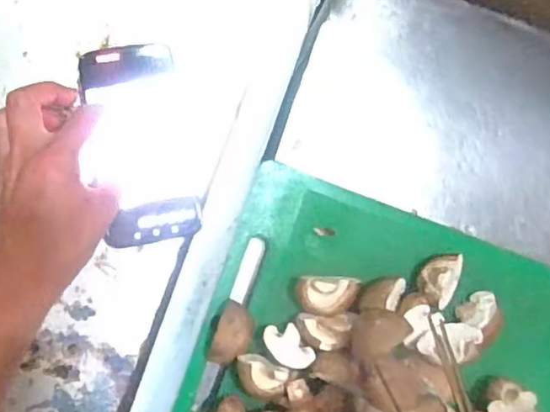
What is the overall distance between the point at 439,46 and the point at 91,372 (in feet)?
1.508

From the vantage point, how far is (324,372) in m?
0.552

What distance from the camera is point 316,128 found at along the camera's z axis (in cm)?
63.6

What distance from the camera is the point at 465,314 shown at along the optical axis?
0.598 metres

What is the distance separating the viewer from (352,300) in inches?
22.37

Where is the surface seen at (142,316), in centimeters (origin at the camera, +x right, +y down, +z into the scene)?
(-10.8, 8.9, 48.0)

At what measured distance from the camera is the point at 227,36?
500 mm

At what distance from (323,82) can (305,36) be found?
10.0 centimetres

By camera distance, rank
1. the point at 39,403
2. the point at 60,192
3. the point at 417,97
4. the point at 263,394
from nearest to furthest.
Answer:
the point at 60,192 < the point at 39,403 < the point at 263,394 < the point at 417,97

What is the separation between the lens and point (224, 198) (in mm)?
500

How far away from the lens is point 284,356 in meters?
0.550

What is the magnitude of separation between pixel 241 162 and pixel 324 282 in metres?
0.137

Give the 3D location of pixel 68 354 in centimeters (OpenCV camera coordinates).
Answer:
(-16.5, 11.8, 46.9)

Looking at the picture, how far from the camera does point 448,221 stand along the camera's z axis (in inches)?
25.20

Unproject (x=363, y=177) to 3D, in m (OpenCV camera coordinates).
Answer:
(0.090, -0.031, 0.646)

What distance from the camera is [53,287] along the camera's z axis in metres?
0.391

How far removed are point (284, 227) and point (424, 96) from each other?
0.683 ft

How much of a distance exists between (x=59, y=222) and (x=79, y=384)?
150mm

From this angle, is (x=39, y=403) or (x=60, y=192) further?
(x=39, y=403)

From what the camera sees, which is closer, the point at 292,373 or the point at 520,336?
the point at 292,373

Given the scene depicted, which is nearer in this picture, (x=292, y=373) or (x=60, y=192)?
(x=60, y=192)

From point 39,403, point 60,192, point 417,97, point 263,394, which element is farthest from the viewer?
point 417,97

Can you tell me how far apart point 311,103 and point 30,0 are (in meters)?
0.298
